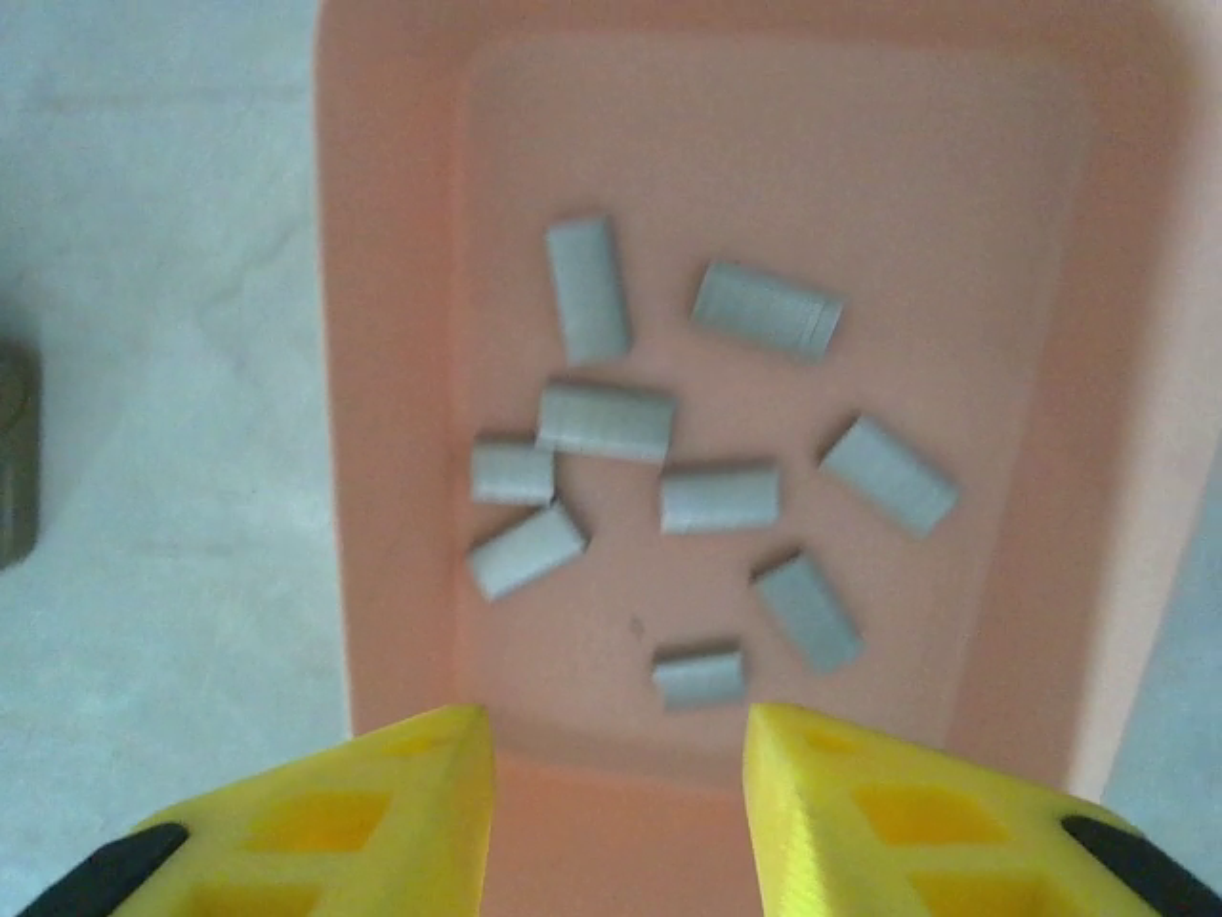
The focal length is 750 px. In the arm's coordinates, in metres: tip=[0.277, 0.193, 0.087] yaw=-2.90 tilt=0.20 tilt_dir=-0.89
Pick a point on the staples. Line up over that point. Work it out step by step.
Staples: pixel (606, 423)
Spot straight below the gripper: (641, 528)
Offset right in the picture ≈ -0.008 m
Offset up in the picture ≈ 0.024 m
Picture right, in the arm's axes = (cos(yaw), sin(yaw)) = (cos(-2.90), sin(-2.90)) = (-0.971, -0.239)
Picture up, in the arm's axes = (-sin(yaw), cos(yaw)) = (0.239, -0.971)
Move = offset right × picture right + offset up × picture up = -0.008 × (-0.971, -0.239) + 0.024 × (0.239, -0.971) = (0.014, -0.021) m
Goal = tip + move = (0.277, 0.193) + (0.014, -0.021) = (0.291, 0.172) m
Distance to move = √(0.014² + (-0.021)²) = 0.025 m
Already lined up (within 0.02 m)? 0.025 ≥ 0.02, so no
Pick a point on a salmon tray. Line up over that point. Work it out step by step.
Salmon tray: pixel (392, 287)
Spot straight below the gripper: (641, 528)
Offset right in the picture ≈ -0.051 m
Offset up in the picture ≈ 0.053 m
Picture right, in the arm's axes = (cos(yaw), sin(yaw)) = (cos(-2.90), sin(-2.90)) = (-0.971, -0.239)
Picture up, in the arm's axes = (-sin(yaw), cos(yaw)) = (0.239, -0.971)
Move = offset right × picture right + offset up × picture up = -0.051 × (-0.971, -0.239) + 0.053 × (0.239, -0.971) = (0.062, -0.039) m
Goal = tip + move = (0.277, 0.193) + (0.062, -0.039) = (0.339, 0.154) m
Distance to move = √(0.062² + (-0.039)²) = 0.073 m
Already lined up (within 0.02 m)? 0.073 ≥ 0.02, so no
